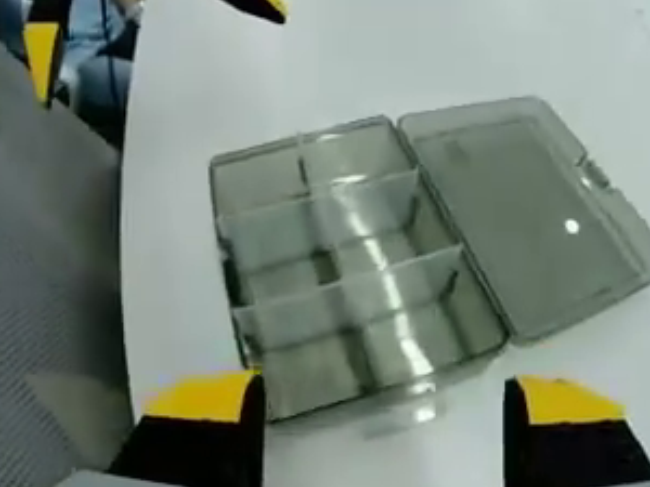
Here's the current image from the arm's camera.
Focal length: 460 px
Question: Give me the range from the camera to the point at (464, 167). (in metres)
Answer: About 0.267 m.

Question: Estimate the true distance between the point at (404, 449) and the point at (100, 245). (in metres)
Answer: About 0.240 m.

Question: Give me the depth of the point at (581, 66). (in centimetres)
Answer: About 35.7 cm.

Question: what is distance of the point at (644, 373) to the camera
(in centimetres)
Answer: About 20.5 cm.

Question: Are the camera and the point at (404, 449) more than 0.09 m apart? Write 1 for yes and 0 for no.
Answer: 1

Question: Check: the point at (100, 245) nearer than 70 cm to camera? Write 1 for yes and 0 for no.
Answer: 1

